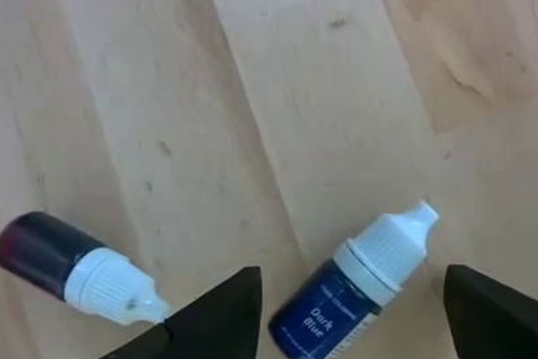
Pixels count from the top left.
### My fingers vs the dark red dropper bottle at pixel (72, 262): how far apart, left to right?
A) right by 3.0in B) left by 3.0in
B

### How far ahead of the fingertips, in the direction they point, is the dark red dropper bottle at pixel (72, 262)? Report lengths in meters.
0.008m

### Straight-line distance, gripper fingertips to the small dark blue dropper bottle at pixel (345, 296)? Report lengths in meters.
0.012m

